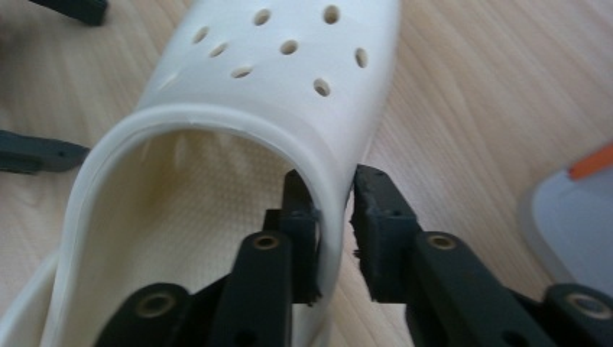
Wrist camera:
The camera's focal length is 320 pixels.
1. What's the depth of the surface at (602, 240) in this frame (mm)? Answer in JSON.
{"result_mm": 146}
2. Need depth of the surface at (531, 155) from the camera. Use mm. Answer in JSON.
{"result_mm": 165}
3. quick q: the surface at (457, 106) farther from cam than the surface at (171, 315)? Answer in JSON.
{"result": true}
4. The surface at (457, 106) to the surface at (528, 140), how far (mm)? Answer in JSON.
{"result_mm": 41}
5. I want to know how far the surface at (528, 140) is from the camera. Use mm. Answer in JSON.
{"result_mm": 167}
6. How much distance separates the camera from the surface at (469, 148) (mm)? Answer in JSON.
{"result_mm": 167}
